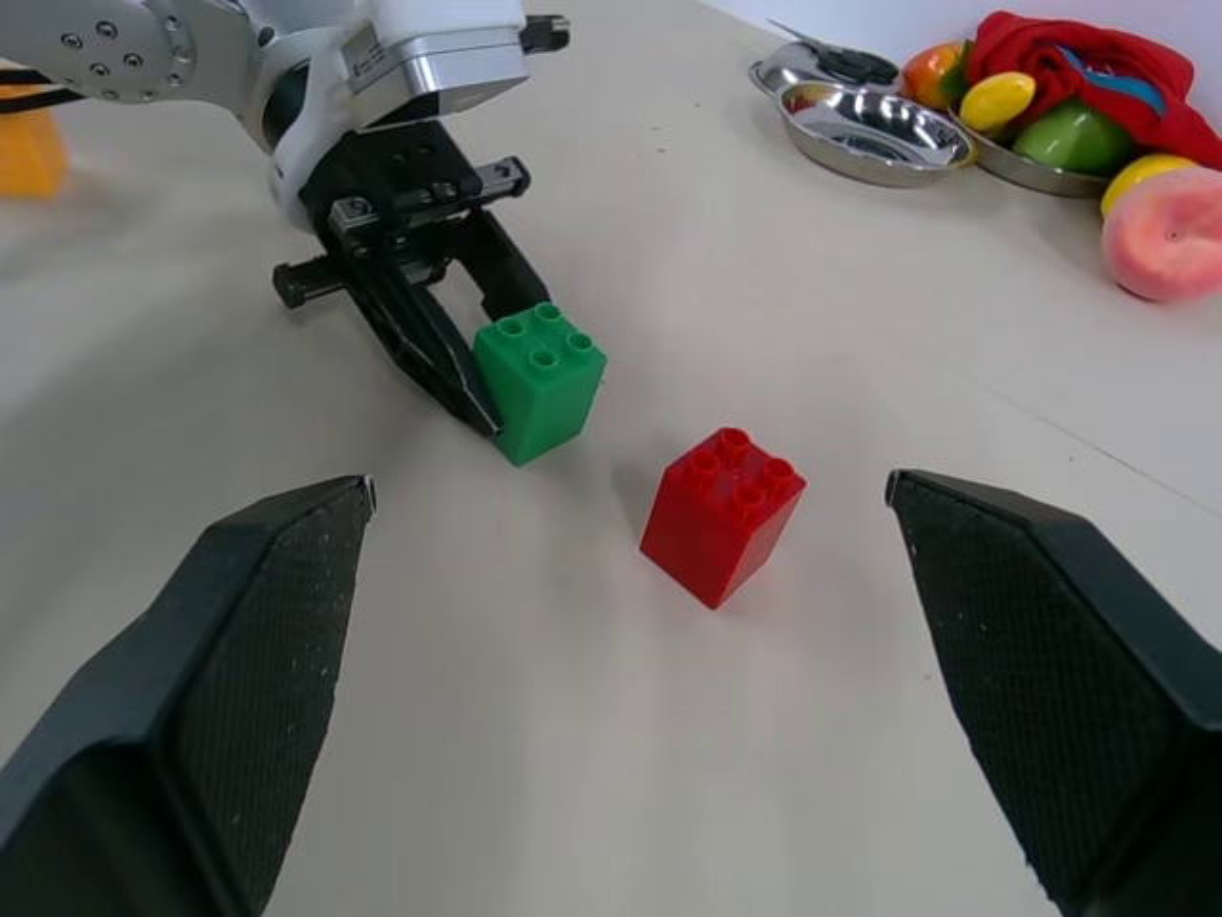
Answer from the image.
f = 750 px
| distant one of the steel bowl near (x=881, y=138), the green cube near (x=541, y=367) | The steel bowl |
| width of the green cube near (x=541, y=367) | 39 mm |
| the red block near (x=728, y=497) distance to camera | 218 mm |
